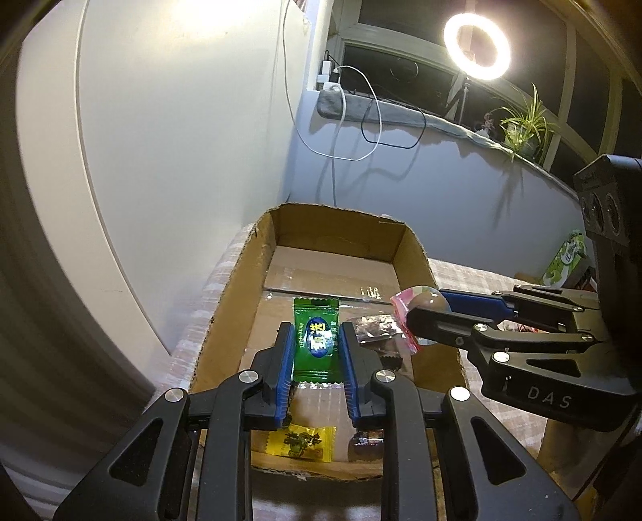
Operator: Is the dark wrapped snack at pixel (373, 327) or is the yellow candy at pixel (301, 439) the farther one from the camera?
Robot: the dark wrapped snack
Operator: Depth estimate for pixel (114, 265), please. Use centimeters.
Robot: 11.5 cm
Operator: Checking: how far is the open cardboard box at pixel (413, 249) from my camera right now? Use centimeters.
Robot: 25.8 cm
Operator: What is the depth value of the green wrapped candy at pixel (316, 345)? Use centimeters.
Robot: 11.8 cm
Operator: Distance of the egg pack at pixel (417, 295) from the lens? Use centimeters.
Robot: 15.0 cm
